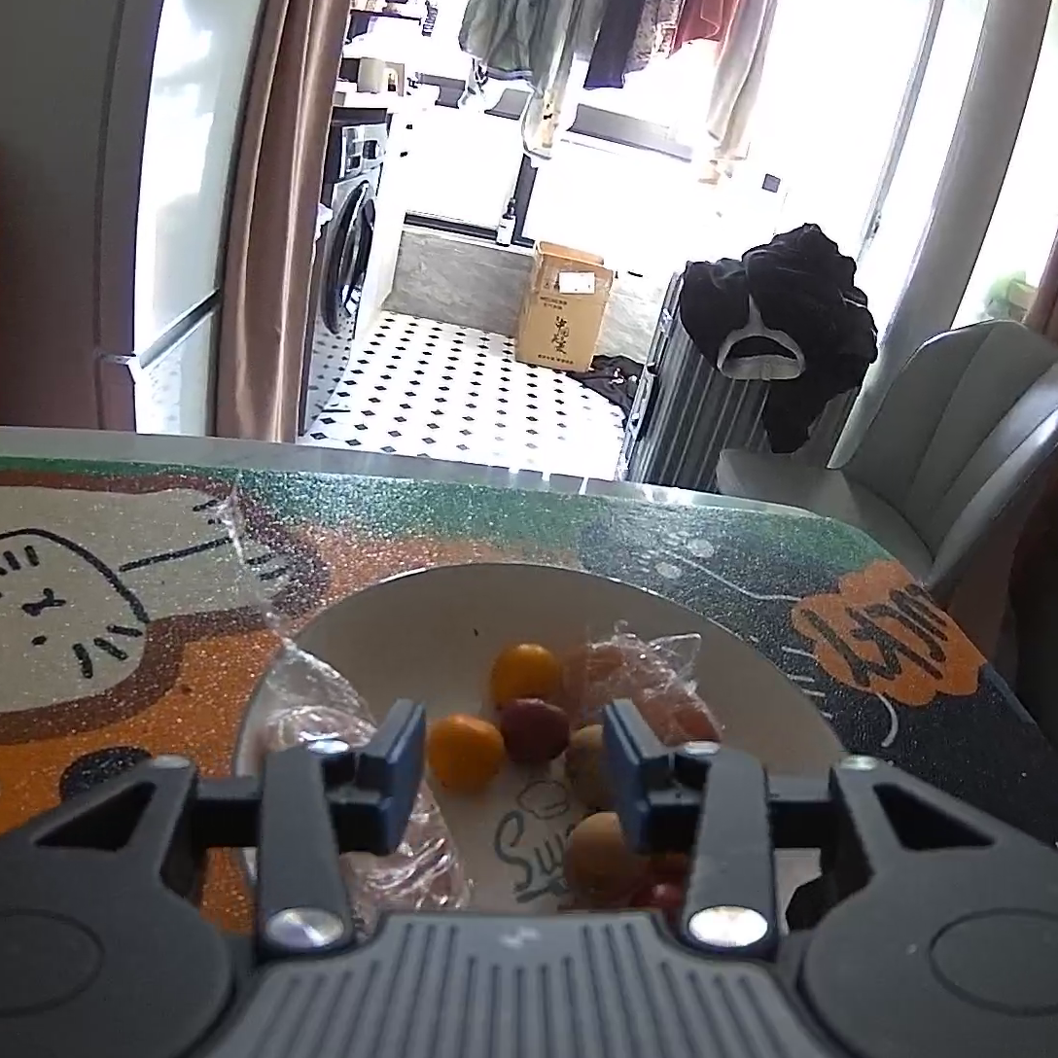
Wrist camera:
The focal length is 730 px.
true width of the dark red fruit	2.3 cm.
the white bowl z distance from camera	25.2 cm.
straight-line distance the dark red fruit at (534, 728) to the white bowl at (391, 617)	6.4 cm.
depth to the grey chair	111.1 cm.
